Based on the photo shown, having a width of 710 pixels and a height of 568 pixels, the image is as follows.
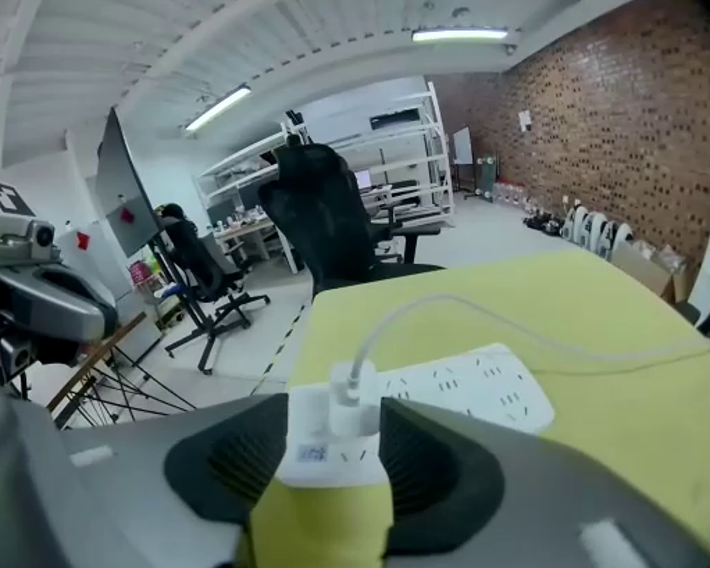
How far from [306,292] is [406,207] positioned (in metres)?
2.14

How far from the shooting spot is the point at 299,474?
0.397 feet

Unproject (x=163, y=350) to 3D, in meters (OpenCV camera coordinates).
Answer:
(-1.952, 0.677, 1.594)

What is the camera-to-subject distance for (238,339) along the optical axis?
157.8 centimetres

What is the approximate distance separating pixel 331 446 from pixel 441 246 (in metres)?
2.57

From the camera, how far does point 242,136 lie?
356.5 centimetres

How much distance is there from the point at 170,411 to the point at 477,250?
3.09 meters

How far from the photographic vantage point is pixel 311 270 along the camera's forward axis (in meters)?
0.86

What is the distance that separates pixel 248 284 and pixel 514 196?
452.8cm

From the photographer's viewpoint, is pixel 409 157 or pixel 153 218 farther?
pixel 409 157

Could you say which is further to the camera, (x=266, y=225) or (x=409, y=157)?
(x=409, y=157)

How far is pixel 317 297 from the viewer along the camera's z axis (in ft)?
1.34

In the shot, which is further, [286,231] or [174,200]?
[174,200]

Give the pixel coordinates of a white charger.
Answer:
(345, 390)

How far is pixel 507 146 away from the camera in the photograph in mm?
3001

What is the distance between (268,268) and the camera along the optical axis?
9.806ft

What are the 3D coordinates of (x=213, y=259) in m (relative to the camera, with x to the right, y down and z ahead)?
(-1.115, -0.207, 1.448)

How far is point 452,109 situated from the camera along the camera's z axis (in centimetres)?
438.4
